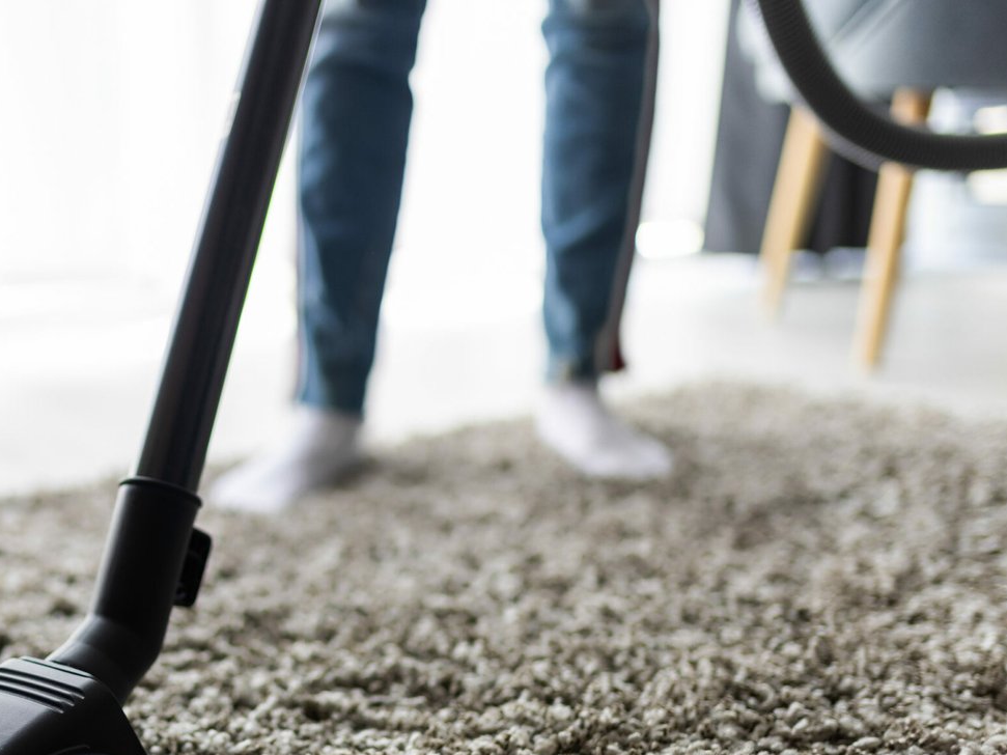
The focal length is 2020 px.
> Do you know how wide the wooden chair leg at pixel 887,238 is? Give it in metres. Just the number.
0.04
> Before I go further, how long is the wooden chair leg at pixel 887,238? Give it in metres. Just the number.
0.34
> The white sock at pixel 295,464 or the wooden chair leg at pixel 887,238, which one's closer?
white sock
